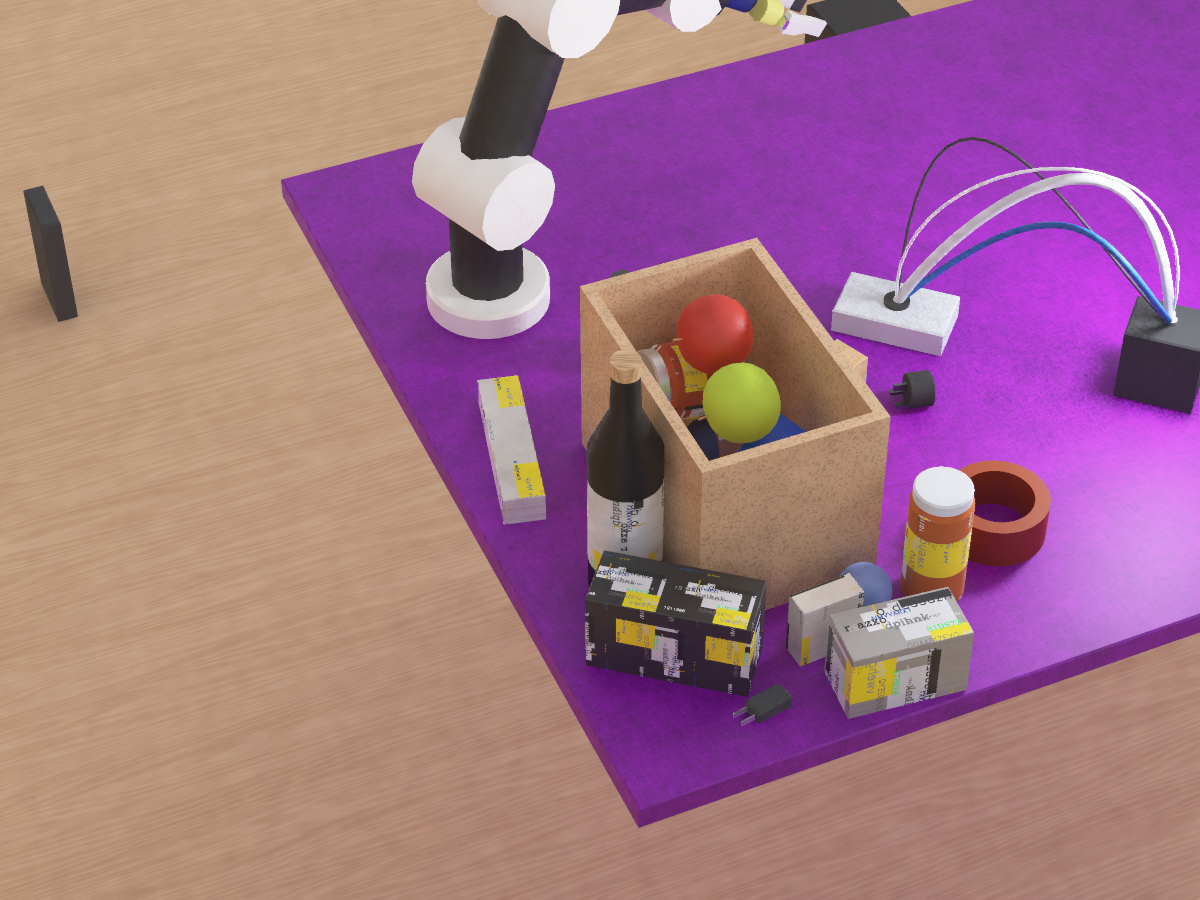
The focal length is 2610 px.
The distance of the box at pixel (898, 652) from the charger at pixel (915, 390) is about 0.43 m.
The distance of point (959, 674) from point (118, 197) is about 2.51 m.
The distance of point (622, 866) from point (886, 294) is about 1.01 m.
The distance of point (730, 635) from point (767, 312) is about 0.39 m.
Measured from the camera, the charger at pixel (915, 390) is 2.83 m away.
